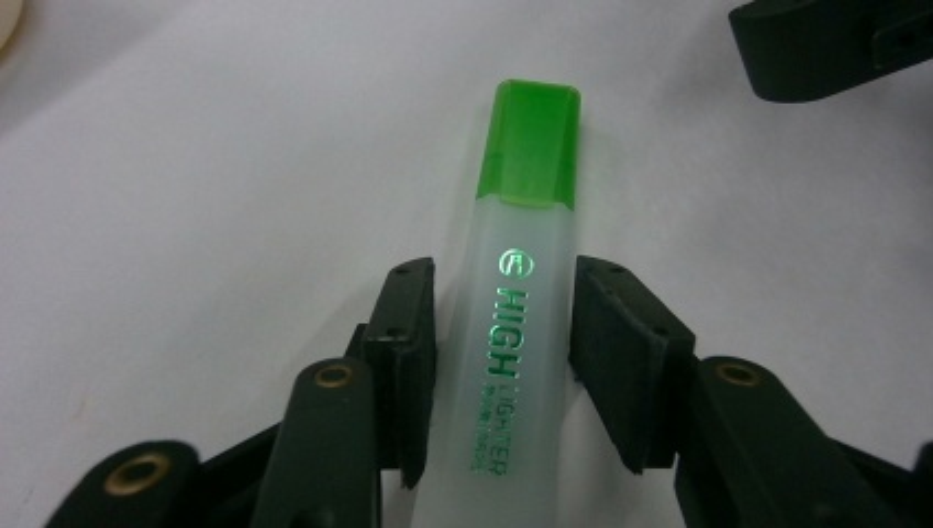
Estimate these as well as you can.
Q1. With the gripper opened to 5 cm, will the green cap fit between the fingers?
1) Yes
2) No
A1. 1)

